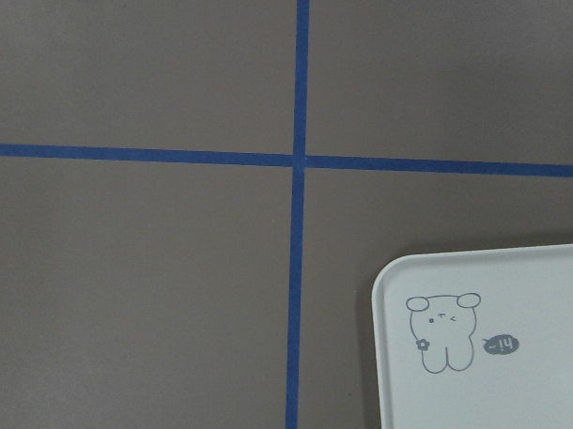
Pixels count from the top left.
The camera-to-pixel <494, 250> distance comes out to 34.5 cm.
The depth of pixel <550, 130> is 35.1 cm.
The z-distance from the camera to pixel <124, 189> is 35.3 cm.
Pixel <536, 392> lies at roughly 35.2 cm from the camera.
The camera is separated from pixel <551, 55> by 35.0 cm.
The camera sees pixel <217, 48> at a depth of 35.0 cm.
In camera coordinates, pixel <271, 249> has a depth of 35.3 cm.
